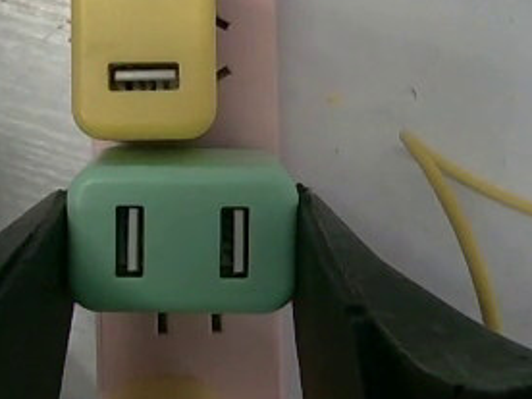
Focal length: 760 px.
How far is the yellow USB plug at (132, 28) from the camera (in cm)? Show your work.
Real span: about 2.3 cm
Endpoints: (72, 28), (214, 28)
Span in pixels = 214 - 72 = 142 px
Distance = focal length * real span / span in pixels = 760 * 2.3 / 142 = 12.3 cm
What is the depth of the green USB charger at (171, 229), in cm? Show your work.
Real span: about 3.7 cm
Endpoints: (69, 228), (293, 232)
Span in pixels = sqrt((293 - 69)^2 + (232 - 228)^2) = 224 px
Distance = focal length * real span / span in pixels = 760 * 3.7 / 224 = 12.6 cm
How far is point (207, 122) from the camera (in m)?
0.126
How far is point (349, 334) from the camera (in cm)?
8.3
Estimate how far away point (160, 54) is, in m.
0.124
